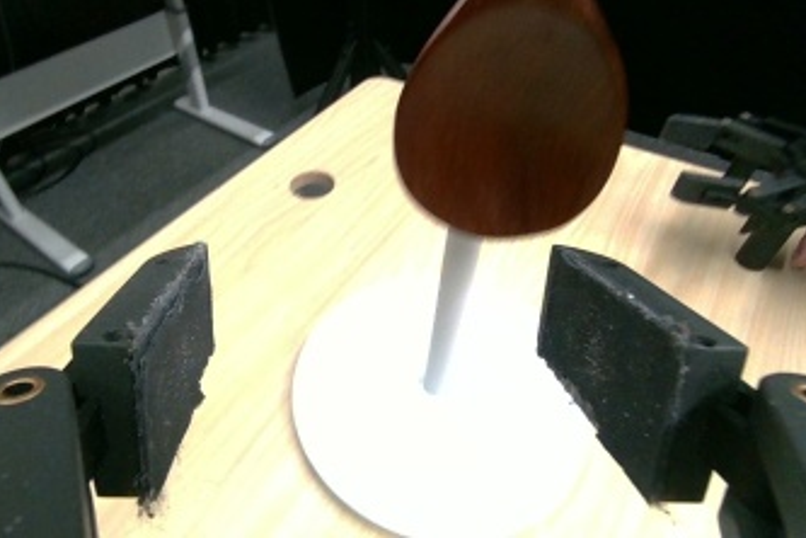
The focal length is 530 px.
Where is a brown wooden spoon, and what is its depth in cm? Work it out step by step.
Position in the image: (511, 112)
Endpoints: (403, 96), (625, 96)
Span in pixels = 625 - 403 = 222 px
True span ≈ 7.4 cm
Distance from the camera = focal length × true span / span in pixels = 530 × 7.4 / 222 = 17.7 cm
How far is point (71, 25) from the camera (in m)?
1.776
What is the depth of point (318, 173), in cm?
59.8
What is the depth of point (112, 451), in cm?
7.2
